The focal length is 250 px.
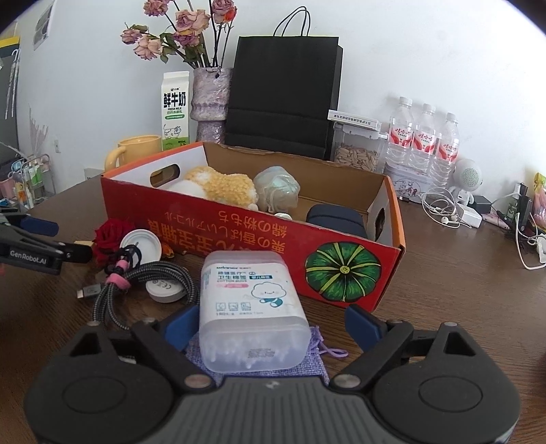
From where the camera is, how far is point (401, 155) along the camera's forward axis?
516 millimetres

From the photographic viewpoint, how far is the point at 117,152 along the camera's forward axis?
38.3 cm

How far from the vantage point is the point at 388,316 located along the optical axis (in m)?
0.20

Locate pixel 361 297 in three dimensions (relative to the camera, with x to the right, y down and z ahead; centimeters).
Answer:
(7.1, 4.1, 19.5)

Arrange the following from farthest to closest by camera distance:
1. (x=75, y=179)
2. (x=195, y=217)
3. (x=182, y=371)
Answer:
(x=75, y=179) > (x=195, y=217) > (x=182, y=371)

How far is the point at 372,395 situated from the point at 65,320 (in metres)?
0.23

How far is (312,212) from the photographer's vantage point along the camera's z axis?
292 millimetres

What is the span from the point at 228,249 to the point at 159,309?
0.258 ft

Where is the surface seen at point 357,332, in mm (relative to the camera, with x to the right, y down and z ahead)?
(41, 42, 114)

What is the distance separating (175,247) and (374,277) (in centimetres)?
19.0

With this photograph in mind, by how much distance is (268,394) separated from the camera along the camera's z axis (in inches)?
2.03

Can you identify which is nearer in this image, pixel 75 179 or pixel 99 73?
pixel 99 73

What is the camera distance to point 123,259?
193mm

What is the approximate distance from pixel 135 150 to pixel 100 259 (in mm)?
294

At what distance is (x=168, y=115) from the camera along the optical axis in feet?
1.78

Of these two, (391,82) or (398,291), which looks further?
(391,82)

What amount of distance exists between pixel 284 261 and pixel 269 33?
65.7 centimetres

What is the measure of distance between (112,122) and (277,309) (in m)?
1.13

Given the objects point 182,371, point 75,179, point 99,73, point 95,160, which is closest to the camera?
point 182,371

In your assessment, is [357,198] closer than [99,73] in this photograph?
Yes

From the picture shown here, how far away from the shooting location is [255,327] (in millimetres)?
127

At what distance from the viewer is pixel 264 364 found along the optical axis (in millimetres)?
134

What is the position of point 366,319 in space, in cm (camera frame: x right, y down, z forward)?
(4.3, 3.3, 10.8)
